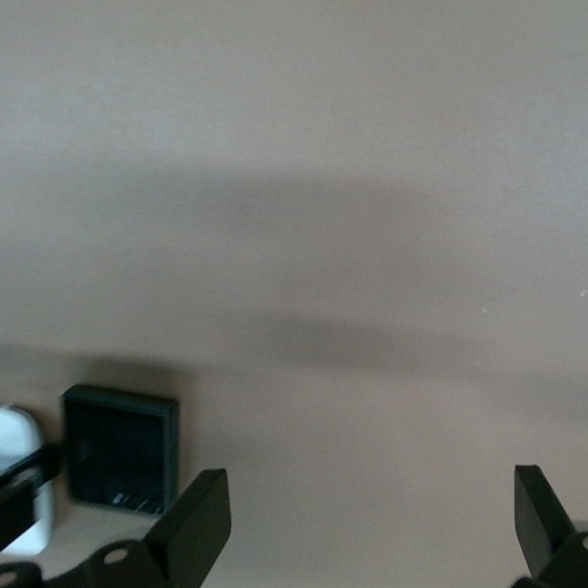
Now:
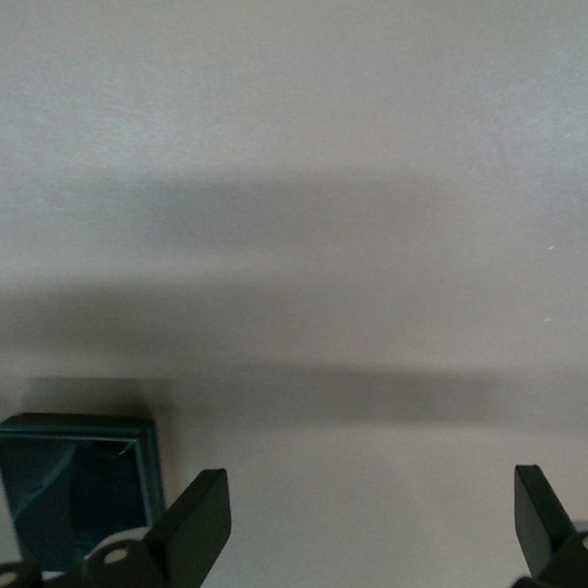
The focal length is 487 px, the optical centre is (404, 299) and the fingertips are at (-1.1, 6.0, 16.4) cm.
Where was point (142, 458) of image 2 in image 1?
[168, 432]
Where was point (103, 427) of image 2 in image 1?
[140, 401]
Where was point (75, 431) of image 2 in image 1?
[119, 403]
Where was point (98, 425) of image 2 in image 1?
[136, 399]
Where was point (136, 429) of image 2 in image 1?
[165, 406]
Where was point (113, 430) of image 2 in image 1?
[148, 405]
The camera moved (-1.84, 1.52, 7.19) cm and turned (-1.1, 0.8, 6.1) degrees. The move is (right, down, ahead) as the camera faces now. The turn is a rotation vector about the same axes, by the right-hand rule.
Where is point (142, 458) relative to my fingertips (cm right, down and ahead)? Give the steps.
Same point in image 1: (168, 432)
Lens distortion: small
With the camera's turn undone = (168, 432) rotated by (1.1, -0.8, -6.1) degrees = (176, 448)
Shift in x = 176 - 142 = 34 px
Pixels from centre = 176 - 404 = -228 px
Depth = (focal length · move right - pixels from centre · move ahead) / shift = (487 · (-1.84) - (-228) · 7.19) / 34 = (-896.08 - (-1639.32)) / 34 = 743.24 / 34 = 21.9 cm
Right of the camera = (x - centre x) · depth / focal length = (142 - 404) · 21.9 / 487 = -11.8 cm
Down from the camera = (y - centre y) · depth / focal length = (458 - 299) · 21.9 / 487 = 7.2 cm
From the fingertips = (right, down, depth) - fingertips = (-11.8, 7.2, 21.9) - (-1.1, 6.0, 16.4) = (-10.7, 1.2, 5.5) cm
Between the fingers? no
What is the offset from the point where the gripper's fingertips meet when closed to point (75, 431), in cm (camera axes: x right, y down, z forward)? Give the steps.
Same point in image 1: (119, 403)
Lens distortion: small
With the camera's turn undone = (119, 403) rotated by (1.1, -0.8, -6.1) degrees = (123, 424)
Shift in x = 123 - 75 = 48 px
Pixels from centre = 123 - 404 = -281 px
Depth = (focal length · move right - pixels from centre · move ahead) / shift = (487 · (-1.84) - (-281) · 7.19) / 48 = (-896.08 - (-2020.39)) / 48 = 1124.31 / 48 = 23.4 cm
Right of the camera ≈ -16.0 cm
Down from the camera ≈ 6.4 cm
From the fingertips = (right, down, depth) - fingertips = (-16.0, 6.4, 23.4) - (-1.1, 6.0, 16.4) = (-14.9, 0.4, 7.0) cm
Between the fingers? no
